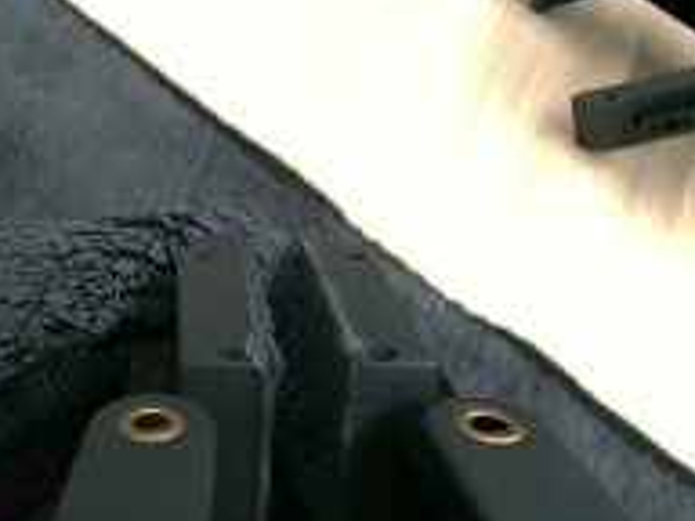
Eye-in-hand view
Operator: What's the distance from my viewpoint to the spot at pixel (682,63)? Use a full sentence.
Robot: Seen from the camera, the spot at pixel (682,63) lies at a depth of 0.378 meters.
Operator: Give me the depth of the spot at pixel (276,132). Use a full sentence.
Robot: The spot at pixel (276,132) is at a depth of 0.231 meters.
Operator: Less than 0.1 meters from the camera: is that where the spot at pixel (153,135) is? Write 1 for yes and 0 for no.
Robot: 0
